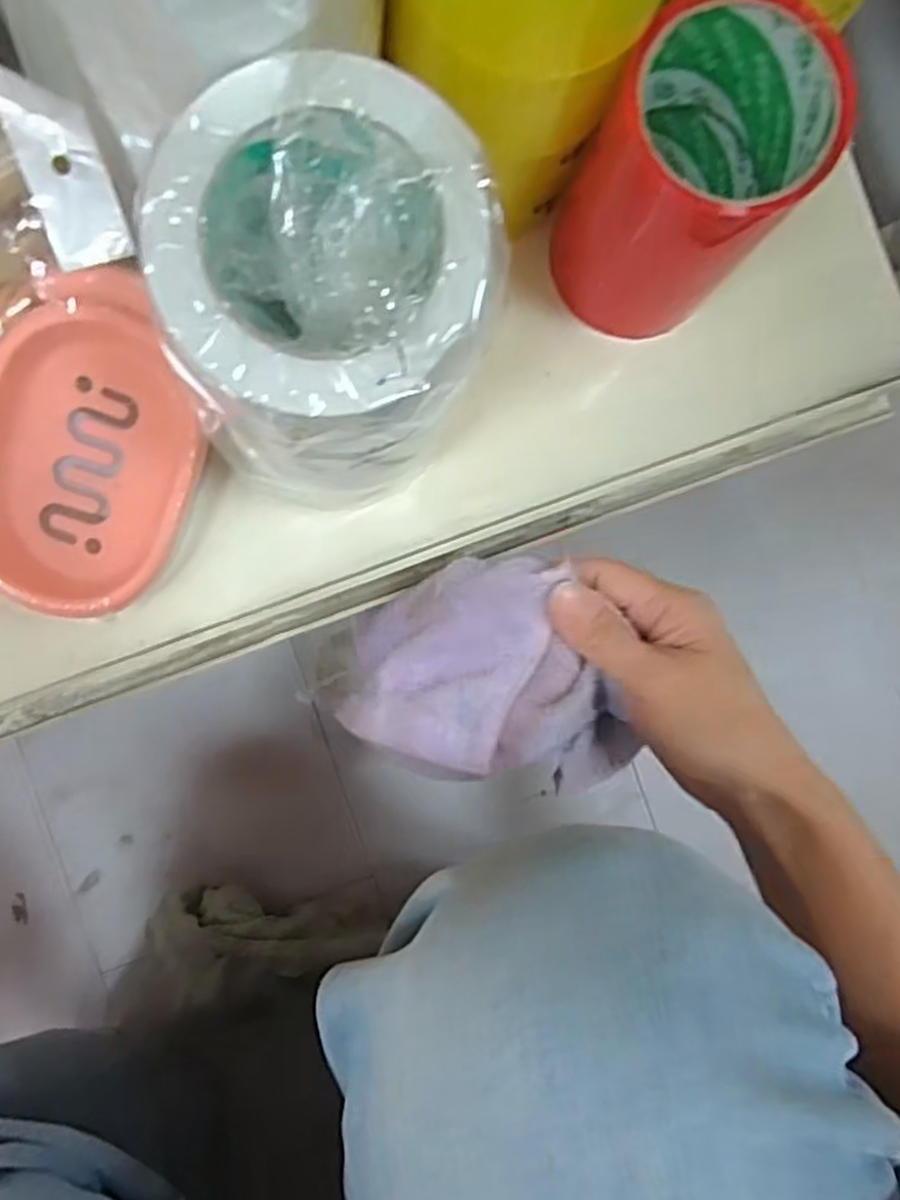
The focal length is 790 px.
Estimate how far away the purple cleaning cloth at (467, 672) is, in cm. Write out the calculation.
Opposite edges: (334, 712), (623, 712)
True span ≈ 14.0 cm
Span in the image = 623 − 334 = 289 px
Depth = focal length × true span ÷ span in the image = 790 × 14.0 ÷ 289 = 38.3 cm
